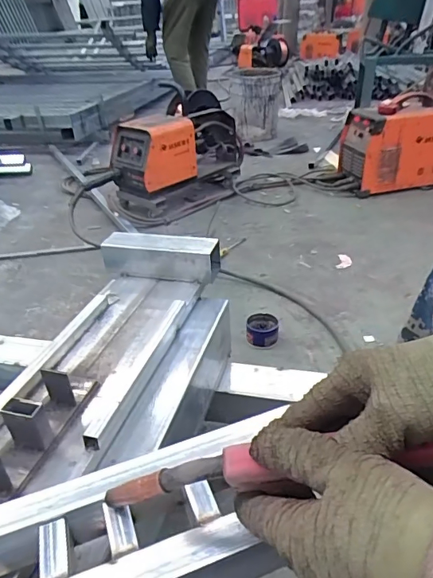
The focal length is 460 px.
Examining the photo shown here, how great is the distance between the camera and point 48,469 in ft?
1.545

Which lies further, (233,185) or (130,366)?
(233,185)

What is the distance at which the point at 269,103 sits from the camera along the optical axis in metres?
2.329

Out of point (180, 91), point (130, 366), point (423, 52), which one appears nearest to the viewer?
point (130, 366)

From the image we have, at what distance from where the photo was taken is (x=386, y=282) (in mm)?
1293

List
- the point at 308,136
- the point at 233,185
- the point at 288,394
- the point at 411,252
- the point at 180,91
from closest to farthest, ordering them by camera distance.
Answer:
the point at 288,394
the point at 411,252
the point at 180,91
the point at 233,185
the point at 308,136

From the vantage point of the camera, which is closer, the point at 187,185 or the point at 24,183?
the point at 187,185

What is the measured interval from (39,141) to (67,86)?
510 mm

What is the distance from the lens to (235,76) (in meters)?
2.220

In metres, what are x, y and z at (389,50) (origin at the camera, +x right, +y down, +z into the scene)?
(0.774, -1.066, 2.038)

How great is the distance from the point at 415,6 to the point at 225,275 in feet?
5.536

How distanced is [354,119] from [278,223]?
0.548 metres

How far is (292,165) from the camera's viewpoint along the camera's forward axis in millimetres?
2121

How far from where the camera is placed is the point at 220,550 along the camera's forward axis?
1.095 ft

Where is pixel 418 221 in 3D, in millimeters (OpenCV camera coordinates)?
(724, -241, 1636)

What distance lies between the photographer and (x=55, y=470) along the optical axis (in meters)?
0.471

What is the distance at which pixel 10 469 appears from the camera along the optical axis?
46.7 centimetres

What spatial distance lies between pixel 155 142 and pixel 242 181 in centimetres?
47.1

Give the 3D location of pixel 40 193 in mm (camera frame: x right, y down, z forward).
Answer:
(-731, -399, 1897)

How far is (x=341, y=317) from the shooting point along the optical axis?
3.833 ft

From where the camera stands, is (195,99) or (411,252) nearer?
(411,252)

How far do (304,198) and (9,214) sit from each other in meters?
1.133

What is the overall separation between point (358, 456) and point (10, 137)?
237.4 cm
